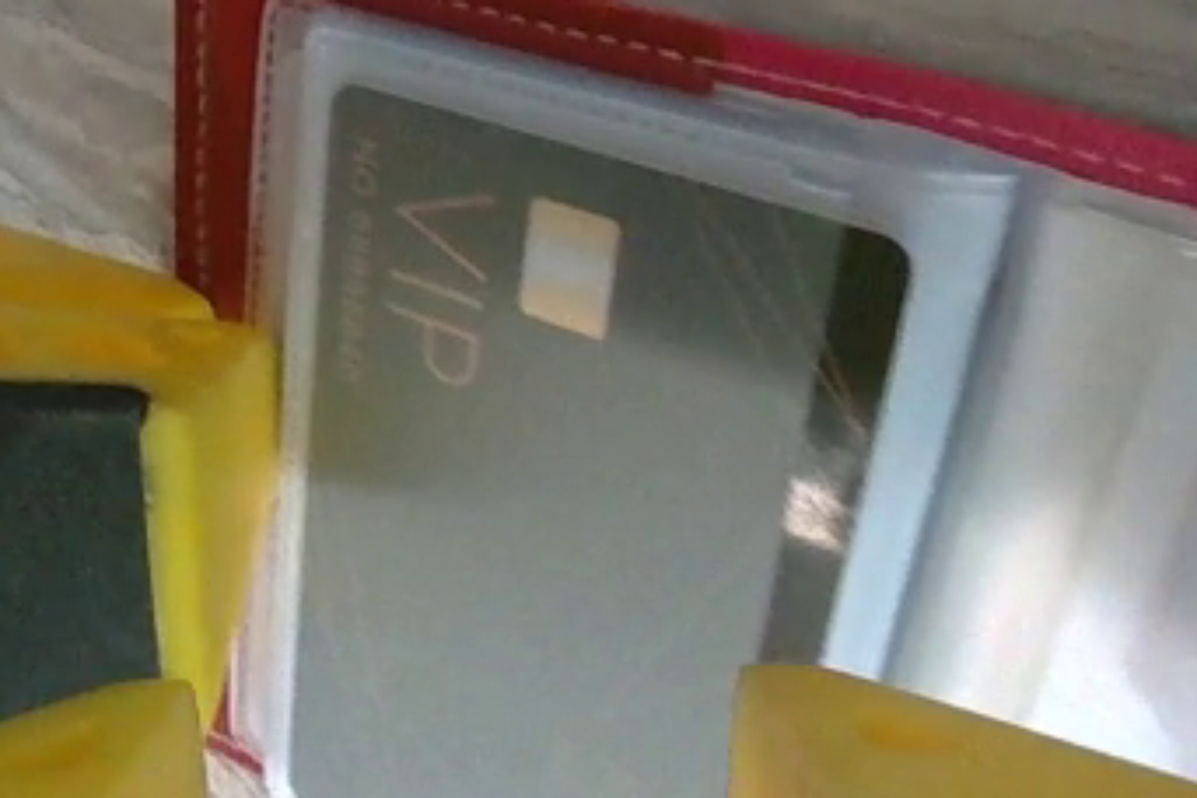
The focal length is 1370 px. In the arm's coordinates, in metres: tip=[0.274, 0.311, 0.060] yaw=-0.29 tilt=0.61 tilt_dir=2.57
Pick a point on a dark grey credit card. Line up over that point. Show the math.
Dark grey credit card: pixel (554, 537)
Going straight down, the gripper lands at: (677, 527)
Gap right in the image: about -0.012 m
Gap up in the image: about -0.004 m
Image right, in the arm's axes = (cos(yaw), sin(yaw)) = (cos(-0.29), sin(-0.29)) = (0.958, -0.286)
Image up, in the arm's axes = (-sin(yaw), cos(yaw)) = (0.286, 0.958)
Move = gap right * image right + gap up * image up = -0.012 * (0.958, -0.286) + (-0.004) * (0.286, 0.958) = (-0.013, 0.000) m
Target = tip + move = (0.274, 0.311) + (-0.013, 0.000) = (0.261, 0.311) m
Length of the move = sqrt((-0.013)^2 + 0.000^2) = 0.013 m
Lined up to begin with (within 0.02 m)? 0.013 < 0.02, so yes
